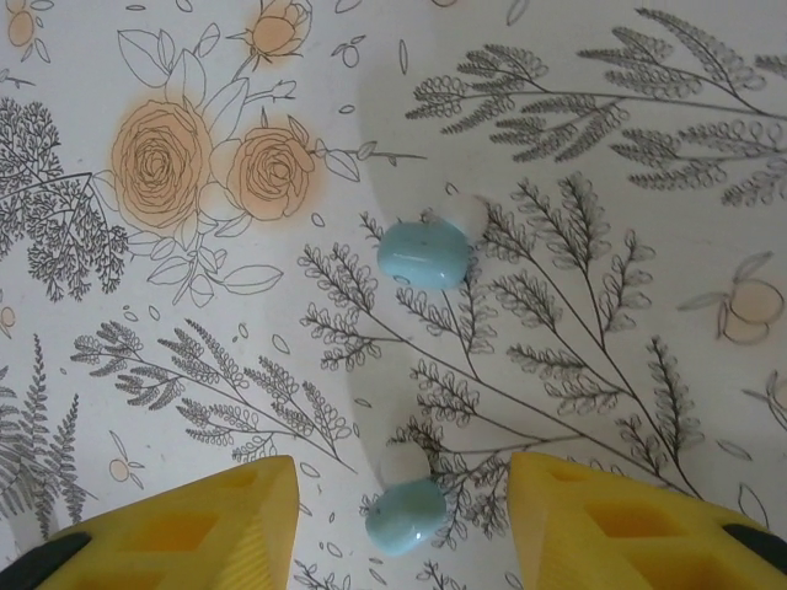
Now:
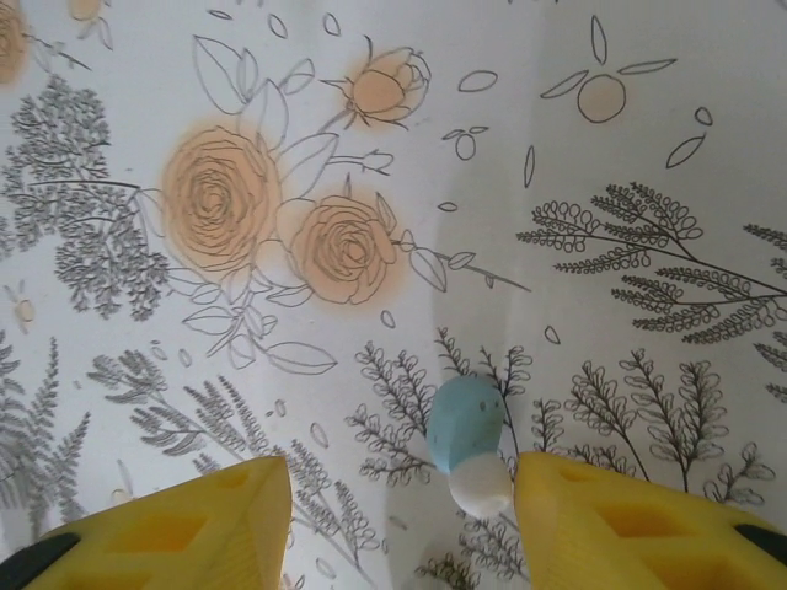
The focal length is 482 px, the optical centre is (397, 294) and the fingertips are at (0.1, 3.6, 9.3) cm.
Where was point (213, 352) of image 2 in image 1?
[177, 299]
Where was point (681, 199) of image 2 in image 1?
[525, 47]
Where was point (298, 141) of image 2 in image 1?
[217, 93]
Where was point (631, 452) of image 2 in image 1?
[539, 271]
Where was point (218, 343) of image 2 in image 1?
[180, 290]
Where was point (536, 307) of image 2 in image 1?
[434, 170]
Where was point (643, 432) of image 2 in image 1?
[544, 249]
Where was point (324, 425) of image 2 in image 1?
[282, 334]
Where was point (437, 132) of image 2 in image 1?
[326, 51]
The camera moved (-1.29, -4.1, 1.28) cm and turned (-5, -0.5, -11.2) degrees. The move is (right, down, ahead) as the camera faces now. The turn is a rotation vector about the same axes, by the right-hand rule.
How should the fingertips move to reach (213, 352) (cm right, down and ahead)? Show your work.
Same point in image 1: (177, 299)
Lens distortion: small
Corrected for the turn = (177, 299) rotated by (5, 0.5, 11.2) degrees = (188, 215)
Disparity in y = 215 − 352 = -137 px
Pixels from centre = 215 − 294 = -79 px
Depth = (focal length × move down − pixels from centre × move ahead) / disparity = (482 × (-4.1) − (-79) × 1.28) / (-137) = (-1976.2 − (-101.12)) / (-137) = -1875.08 / (-137) = 13.7 cm
Right of the camera = (x − centre x) × depth / focal length = (213 − 397) × 13.7 / 482 = -5.2 cm
Down from the camera = (y − centre y) × depth / focal length = (352 − 294) × 13.7 / 482 = 1.6 cm
From the fingertips = (right, down, depth) − fingertips = (-5.2, 1.6, 13.7) − (0.1, 3.6, 9.3) = (-5.3, -2.0, 4.4) cm
Between the fingers? no
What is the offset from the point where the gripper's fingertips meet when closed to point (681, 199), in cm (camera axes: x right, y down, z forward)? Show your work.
Same point in image 1: (525, 47)
Lens distortion: small
Corrected for the turn = (525, 47) rotated by (5, 0.5, 11.2) degrees = (588, 23)
Disparity in y = 23 − 199 = -176 px
Pixels from centre = 23 − 294 = -271 px
Depth = (focal length × move down − pixels from centre × move ahead) / disparity = (482 × (-4.1) − (-271) × 1.28) / (-176) = (-1976.2 − (-346.88)) / (-176) = -1629.32 / (-176) = 9.3 cm
Right of the camera = (x − centre x) × depth / focal length = (681 − 397) × 9.3 / 482 = 5.5 cm
Down from the camera = (y − centre y) × depth / focal length = (199 − 294) × 9.3 / 482 = -1.8 cm
From the fingertips = (right, down, depth) − fingertips = (5.5, -1.8, 9.3) − (0.1, 3.6, 9.3) = (5.4, -5.4, 0.0) cm
Between the fingers? no
